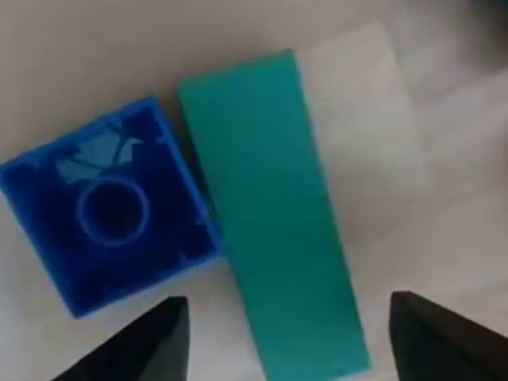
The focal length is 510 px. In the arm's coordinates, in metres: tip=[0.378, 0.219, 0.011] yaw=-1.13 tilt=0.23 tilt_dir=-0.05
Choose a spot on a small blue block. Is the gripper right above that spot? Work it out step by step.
Small blue block: at (107, 218)
Spot straight below the gripper: (283, 314)
Gap right in the image ≈ -0.037 m
Gap up in the image ≈ 0.021 m
Image right, in the arm's axes = (cos(yaw), sin(yaw)) = (cos(-1.13), sin(-1.13)) = (0.427, -0.904)
Image up, in the arm's axes = (-sin(yaw), cos(yaw)) = (0.904, 0.427)
Move = gap right × image right + gap up × image up = -0.037 × (0.427, -0.904) + 0.021 × (0.904, 0.427) = (0.003, 0.042) m
Target = tip + move = (0.378, 0.219) + (0.003, 0.042) = (0.381, 0.261) m
Distance to move = √(0.003² + 0.042²) = 0.042 m
Lined up (within 0.02 m)? 0.042 ≥ 0.02, so no
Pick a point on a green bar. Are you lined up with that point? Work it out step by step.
Green bar: at (270, 226)
Spot straight below the gripper: (283, 314)
Gap right in the image ≈ -0.004 m
Gap up in the image ≈ 0.020 m
Image right, in the arm's axes = (cos(yaw), sin(yaw)) = (cos(-1.13), sin(-1.13)) = (0.427, -0.904)
Image up, in the arm's axes = (-sin(yaw), cos(yaw)) = (0.904, 0.427)
Move = gap right × image right + gap up × image up = -0.004 × (0.427, -0.904) + 0.020 × (0.904, 0.427) = (0.016, 0.012) m
Target = tip + move = (0.378, 0.219) + (0.016, 0.012) = (0.394, 0.231) m
Distance to move = √(0.016² + 0.012²) = 0.02000 m
Lined up (within 0.02 m)? 0.02000 ≥ 0.02, so no
